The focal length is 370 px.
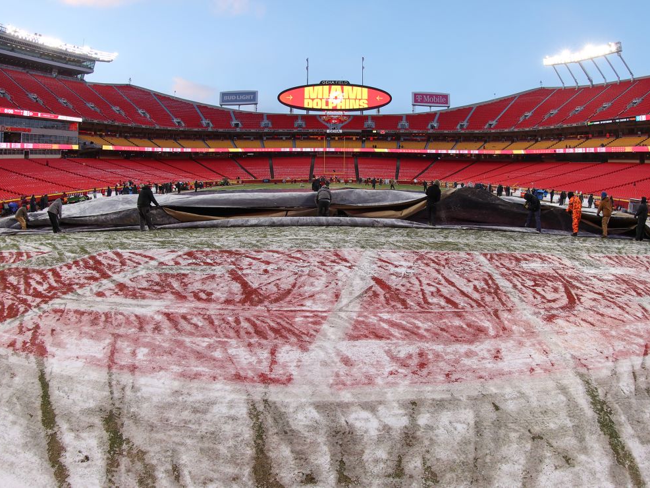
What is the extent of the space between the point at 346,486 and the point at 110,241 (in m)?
7.61

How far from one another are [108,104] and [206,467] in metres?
62.5

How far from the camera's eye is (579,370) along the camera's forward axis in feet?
11.3

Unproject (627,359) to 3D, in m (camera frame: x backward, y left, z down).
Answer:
(-3.63, -3.04, 1.15)

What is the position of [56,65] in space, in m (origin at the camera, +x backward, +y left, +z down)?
(-53.51, 37.64, -25.02)

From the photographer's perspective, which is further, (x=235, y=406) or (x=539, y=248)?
(x=539, y=248)

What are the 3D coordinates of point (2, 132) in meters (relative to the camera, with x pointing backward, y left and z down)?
(-36.07, 30.27, -10.52)

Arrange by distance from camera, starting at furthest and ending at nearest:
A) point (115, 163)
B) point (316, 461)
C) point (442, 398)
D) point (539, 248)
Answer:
point (115, 163)
point (539, 248)
point (442, 398)
point (316, 461)

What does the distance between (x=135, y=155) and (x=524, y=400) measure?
58.6m

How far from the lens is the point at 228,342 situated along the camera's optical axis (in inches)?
152

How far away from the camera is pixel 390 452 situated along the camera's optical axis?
8.81 ft

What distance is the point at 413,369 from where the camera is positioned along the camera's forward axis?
11.3 ft

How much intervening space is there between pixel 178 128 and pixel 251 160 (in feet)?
37.6

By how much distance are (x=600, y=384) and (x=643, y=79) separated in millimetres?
60963

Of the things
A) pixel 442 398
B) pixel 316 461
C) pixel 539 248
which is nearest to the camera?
pixel 316 461

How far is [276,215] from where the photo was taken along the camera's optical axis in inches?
413

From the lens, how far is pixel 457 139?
58.7 m

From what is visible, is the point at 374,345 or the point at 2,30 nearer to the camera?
the point at 374,345

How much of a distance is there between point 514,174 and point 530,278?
142 feet

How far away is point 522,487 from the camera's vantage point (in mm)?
2490

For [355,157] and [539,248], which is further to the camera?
[355,157]

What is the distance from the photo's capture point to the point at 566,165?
4251cm

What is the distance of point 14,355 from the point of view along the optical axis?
3.59m
